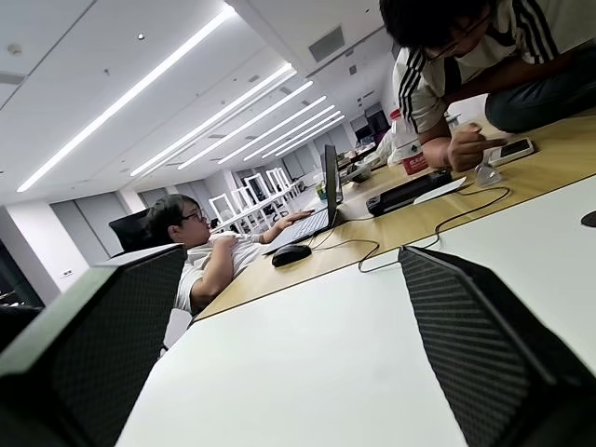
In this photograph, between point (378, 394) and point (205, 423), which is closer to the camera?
point (378, 394)

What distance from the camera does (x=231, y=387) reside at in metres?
0.330

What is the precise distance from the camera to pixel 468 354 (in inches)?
2.19

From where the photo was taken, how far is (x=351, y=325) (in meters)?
0.322

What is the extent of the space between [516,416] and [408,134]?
864 millimetres

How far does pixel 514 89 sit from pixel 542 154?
0.345 metres

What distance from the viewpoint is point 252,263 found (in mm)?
929

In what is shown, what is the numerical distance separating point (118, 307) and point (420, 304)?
75mm

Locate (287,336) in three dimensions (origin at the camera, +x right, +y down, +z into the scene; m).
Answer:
(-0.015, 0.131, 0.374)

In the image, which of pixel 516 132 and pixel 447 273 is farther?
pixel 516 132

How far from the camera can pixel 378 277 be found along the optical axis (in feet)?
1.303

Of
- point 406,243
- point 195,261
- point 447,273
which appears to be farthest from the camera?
point 195,261

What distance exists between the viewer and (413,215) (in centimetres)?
56.8

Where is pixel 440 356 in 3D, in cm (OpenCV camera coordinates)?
(3.4, 2.9, 6.9)

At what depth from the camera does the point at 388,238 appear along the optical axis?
0.516 m

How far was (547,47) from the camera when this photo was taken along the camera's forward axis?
64.3 cm

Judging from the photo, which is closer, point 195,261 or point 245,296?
point 245,296

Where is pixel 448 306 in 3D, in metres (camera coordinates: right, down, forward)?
(0.034, 0.016, 0.064)

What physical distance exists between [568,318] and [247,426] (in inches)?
10.73

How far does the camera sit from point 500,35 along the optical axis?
66.6 cm

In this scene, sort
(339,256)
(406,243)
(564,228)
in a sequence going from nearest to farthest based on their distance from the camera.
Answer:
(564,228) → (406,243) → (339,256)

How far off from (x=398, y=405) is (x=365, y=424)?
27mm

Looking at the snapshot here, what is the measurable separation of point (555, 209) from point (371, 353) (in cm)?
28.0
